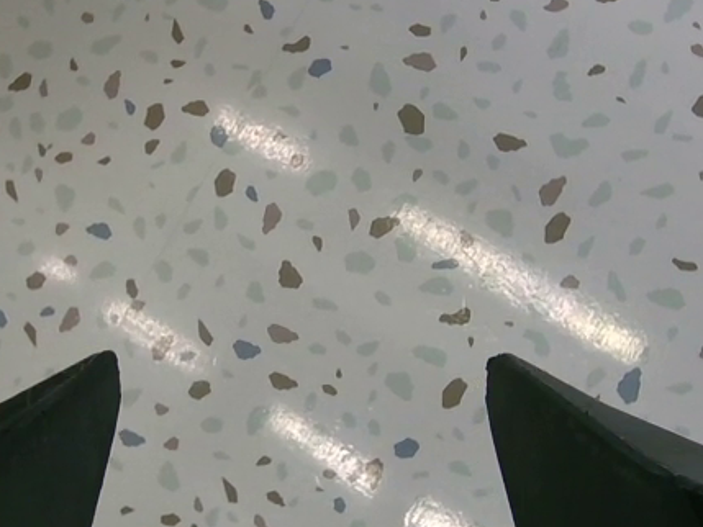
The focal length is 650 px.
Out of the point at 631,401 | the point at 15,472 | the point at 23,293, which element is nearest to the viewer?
the point at 15,472

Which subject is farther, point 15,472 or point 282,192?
point 282,192

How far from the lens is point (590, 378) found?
394 millimetres

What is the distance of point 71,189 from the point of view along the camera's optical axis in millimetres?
449

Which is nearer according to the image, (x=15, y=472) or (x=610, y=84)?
(x=15, y=472)

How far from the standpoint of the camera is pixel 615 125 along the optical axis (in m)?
0.404

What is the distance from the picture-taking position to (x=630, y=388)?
39.1 centimetres

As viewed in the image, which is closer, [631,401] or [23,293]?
[631,401]

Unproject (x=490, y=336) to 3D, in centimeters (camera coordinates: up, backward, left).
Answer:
(-4.5, -40.4, -8.5)

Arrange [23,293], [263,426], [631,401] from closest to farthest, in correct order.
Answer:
[631,401] < [263,426] < [23,293]

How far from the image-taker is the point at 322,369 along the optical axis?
16.36 inches

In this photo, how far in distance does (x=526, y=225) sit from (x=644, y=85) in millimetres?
108

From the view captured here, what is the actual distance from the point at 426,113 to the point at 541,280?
0.127m

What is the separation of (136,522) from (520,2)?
0.424m

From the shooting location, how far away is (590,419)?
0.102 metres

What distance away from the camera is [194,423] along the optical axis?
1.390 feet

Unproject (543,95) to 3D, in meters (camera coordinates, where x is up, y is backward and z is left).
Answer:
(0.104, -0.411, -0.118)

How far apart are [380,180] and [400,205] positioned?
0.021 metres

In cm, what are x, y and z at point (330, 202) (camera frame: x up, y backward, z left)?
(4.0, -42.4, 1.4)

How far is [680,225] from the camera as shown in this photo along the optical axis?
395 mm

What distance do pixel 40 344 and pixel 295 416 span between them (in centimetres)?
19.2

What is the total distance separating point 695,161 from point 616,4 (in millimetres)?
107

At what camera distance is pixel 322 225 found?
16.65 inches
